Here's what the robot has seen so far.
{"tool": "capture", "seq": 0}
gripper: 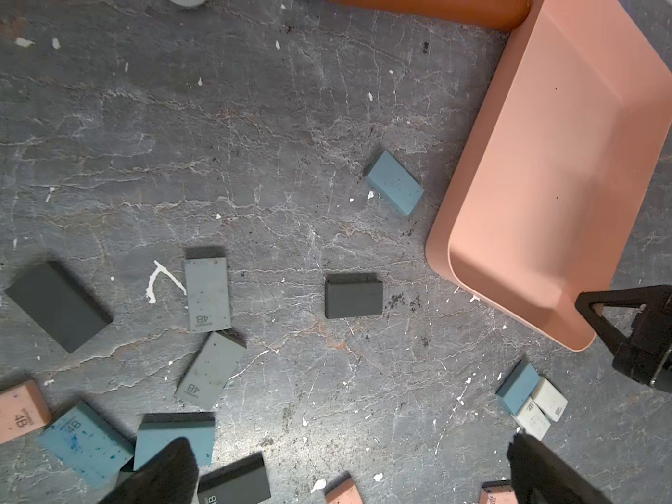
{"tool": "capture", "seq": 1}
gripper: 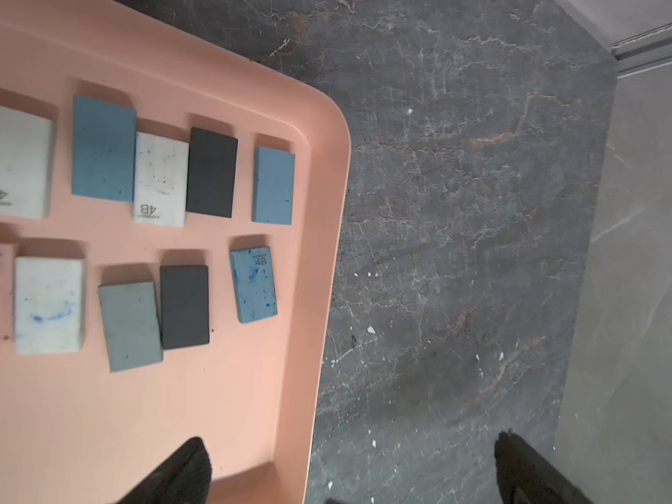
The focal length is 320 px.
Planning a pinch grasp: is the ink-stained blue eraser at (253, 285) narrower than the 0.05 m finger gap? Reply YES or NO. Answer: YES
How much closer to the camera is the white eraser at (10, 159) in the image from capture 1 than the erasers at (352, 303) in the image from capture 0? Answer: 0.098 m
